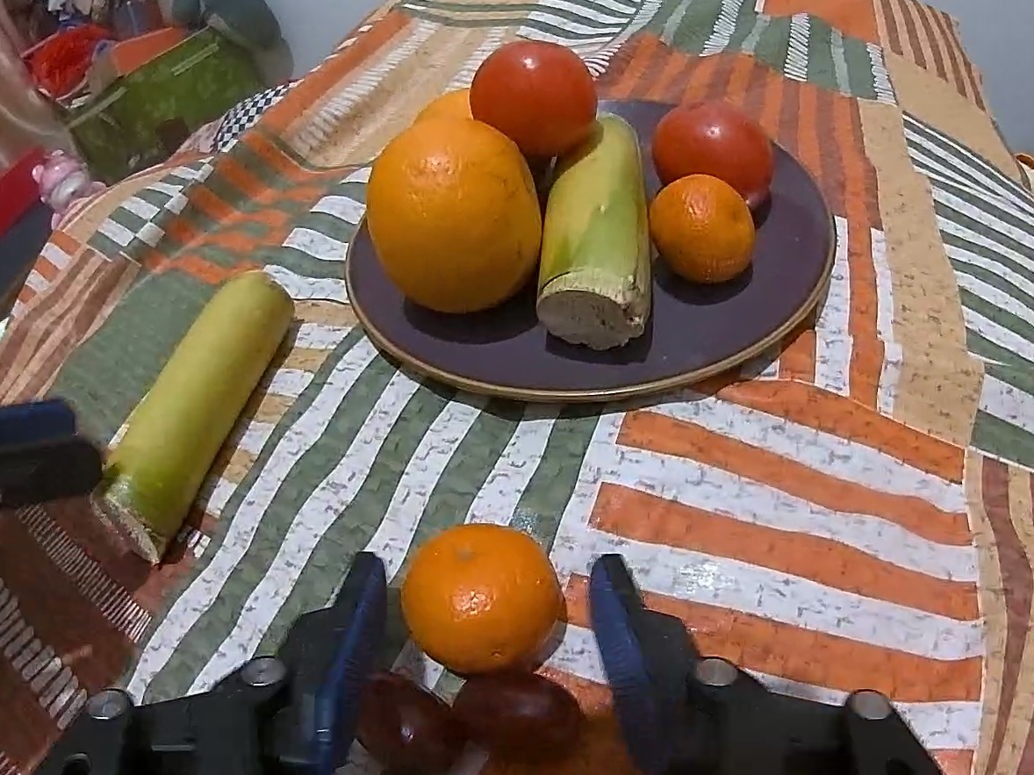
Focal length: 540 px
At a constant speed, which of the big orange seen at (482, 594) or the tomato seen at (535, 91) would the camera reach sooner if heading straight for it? the big orange
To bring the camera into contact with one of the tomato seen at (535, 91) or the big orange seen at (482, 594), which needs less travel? the big orange
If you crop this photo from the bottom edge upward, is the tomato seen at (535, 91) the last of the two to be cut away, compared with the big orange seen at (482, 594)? yes
